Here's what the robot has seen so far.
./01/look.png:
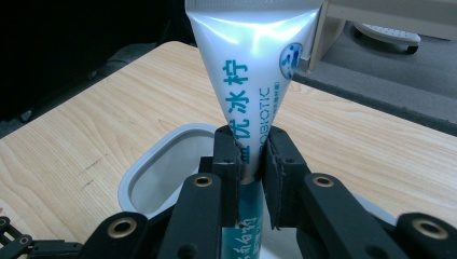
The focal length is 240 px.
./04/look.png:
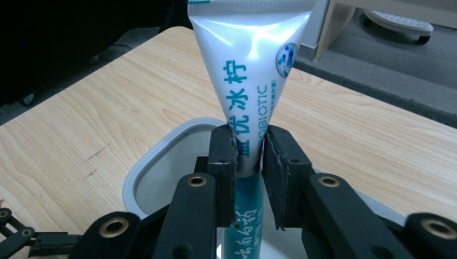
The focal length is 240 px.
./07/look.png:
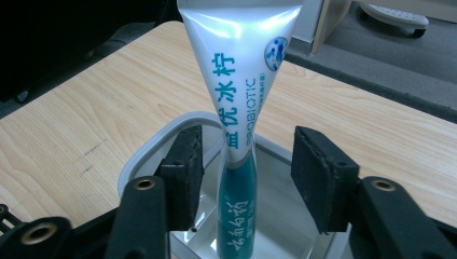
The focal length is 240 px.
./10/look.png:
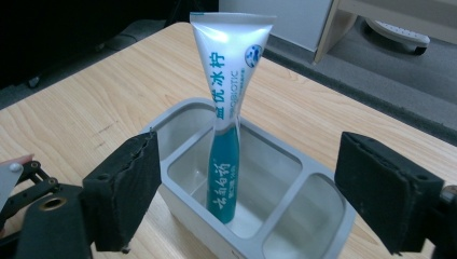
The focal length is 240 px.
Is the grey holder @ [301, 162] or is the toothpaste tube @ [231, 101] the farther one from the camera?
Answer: The grey holder
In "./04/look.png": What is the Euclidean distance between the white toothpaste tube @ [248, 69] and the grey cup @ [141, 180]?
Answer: 100 mm
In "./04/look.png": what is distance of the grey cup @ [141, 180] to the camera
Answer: 140 mm
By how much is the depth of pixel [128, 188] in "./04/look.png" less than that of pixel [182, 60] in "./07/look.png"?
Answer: 253 mm
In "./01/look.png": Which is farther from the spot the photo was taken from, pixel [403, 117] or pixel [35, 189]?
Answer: Pixel [403, 117]
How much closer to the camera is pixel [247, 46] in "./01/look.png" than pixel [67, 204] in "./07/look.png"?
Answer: 167 mm
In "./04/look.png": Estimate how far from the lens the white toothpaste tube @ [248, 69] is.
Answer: 76 mm
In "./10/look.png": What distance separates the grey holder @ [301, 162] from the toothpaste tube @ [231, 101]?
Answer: 66 mm
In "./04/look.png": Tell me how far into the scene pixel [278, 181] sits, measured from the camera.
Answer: 80 mm
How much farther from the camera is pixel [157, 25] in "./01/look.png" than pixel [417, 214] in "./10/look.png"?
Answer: 1414 mm
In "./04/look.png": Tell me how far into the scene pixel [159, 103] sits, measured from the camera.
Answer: 331 mm
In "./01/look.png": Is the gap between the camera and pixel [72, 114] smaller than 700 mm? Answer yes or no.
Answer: Yes
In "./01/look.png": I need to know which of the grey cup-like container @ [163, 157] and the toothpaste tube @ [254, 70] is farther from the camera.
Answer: The grey cup-like container
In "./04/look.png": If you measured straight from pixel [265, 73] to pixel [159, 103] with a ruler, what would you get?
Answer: 277 mm
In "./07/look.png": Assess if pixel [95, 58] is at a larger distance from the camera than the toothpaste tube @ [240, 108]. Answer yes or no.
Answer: Yes
